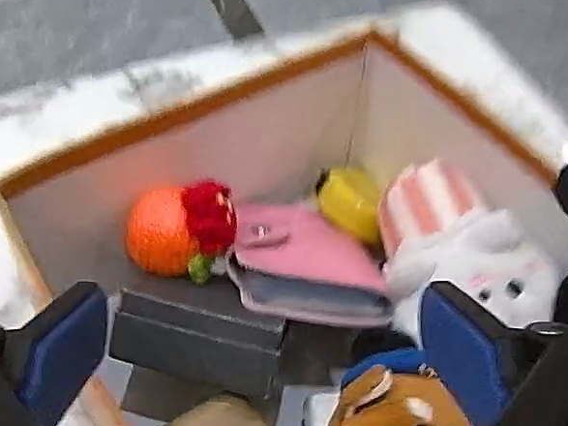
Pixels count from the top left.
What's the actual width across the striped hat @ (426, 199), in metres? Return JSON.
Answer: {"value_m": 0.048}
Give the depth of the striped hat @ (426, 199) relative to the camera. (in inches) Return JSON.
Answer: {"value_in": 13.0}
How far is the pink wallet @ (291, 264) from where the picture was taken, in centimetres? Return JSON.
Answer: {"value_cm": 32.8}
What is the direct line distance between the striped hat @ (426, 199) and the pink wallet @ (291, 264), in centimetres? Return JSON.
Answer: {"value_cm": 6.9}
